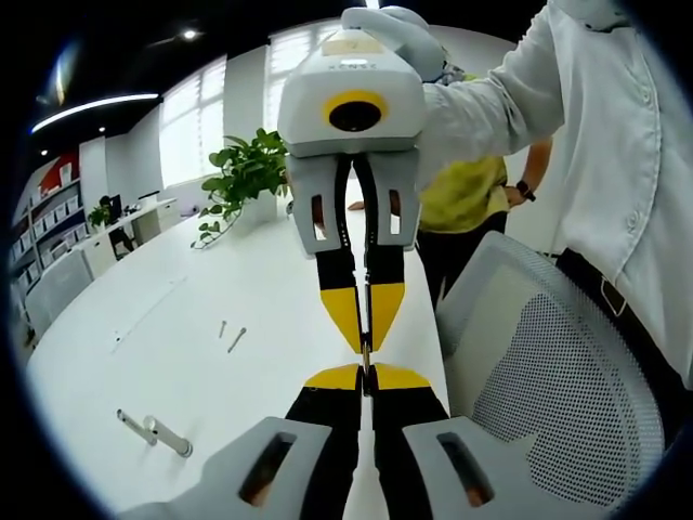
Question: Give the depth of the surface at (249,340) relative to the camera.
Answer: 11.6 in

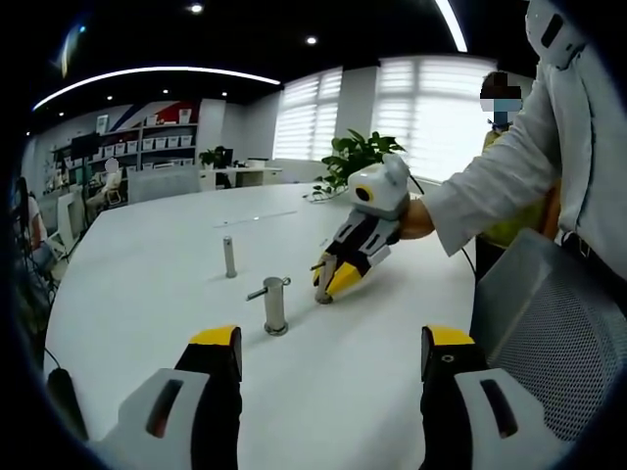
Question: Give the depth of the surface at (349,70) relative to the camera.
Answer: 98.1 in

